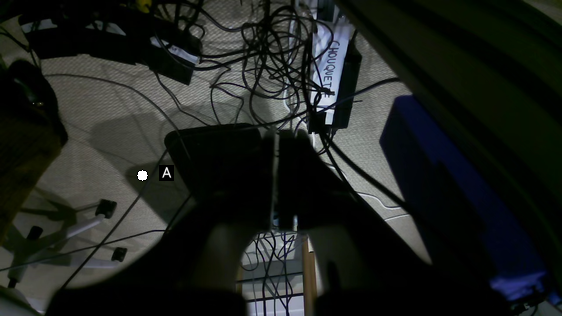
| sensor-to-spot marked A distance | 100.1 cm |
